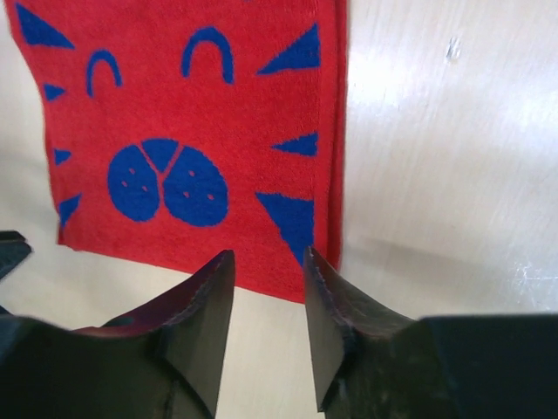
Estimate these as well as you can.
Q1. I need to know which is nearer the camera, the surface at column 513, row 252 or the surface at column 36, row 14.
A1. The surface at column 513, row 252

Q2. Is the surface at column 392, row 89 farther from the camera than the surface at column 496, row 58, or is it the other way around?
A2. The surface at column 392, row 89

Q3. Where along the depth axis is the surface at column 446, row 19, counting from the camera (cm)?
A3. 13.9 cm

